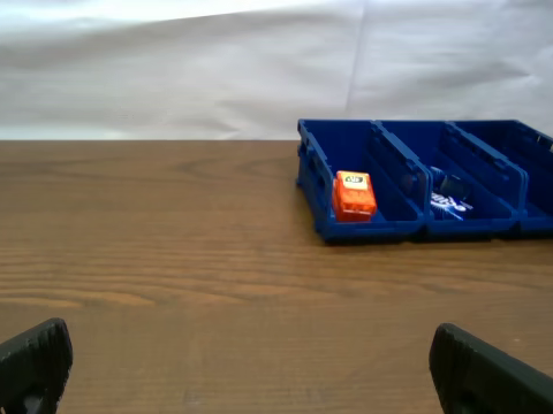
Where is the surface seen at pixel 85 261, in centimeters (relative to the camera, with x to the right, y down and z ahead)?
(-18.3, 5.3, 34.2)

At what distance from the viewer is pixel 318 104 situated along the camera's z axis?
0.59 metres

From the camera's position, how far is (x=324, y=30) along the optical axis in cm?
52.8

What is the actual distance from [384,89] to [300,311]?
40.9 centimetres

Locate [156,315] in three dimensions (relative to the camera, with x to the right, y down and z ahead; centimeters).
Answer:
(-9.9, 8.9, 29.8)

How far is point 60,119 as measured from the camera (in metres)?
0.54

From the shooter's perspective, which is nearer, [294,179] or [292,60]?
[294,179]

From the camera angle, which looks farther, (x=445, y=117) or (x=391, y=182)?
(x=445, y=117)

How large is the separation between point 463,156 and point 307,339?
306 mm

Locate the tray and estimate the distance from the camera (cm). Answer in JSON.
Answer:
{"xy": [551, 184], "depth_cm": 45.6}

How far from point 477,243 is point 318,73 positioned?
31.6cm

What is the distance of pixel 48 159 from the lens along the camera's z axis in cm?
50.7

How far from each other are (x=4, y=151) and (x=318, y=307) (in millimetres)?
509

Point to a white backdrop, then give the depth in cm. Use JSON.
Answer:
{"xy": [113, 69], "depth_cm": 51.7}

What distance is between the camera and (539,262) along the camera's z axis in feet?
1.32

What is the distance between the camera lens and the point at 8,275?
31.7 centimetres

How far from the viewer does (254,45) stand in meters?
0.53

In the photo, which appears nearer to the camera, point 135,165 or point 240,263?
point 240,263

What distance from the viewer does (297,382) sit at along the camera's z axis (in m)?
0.26
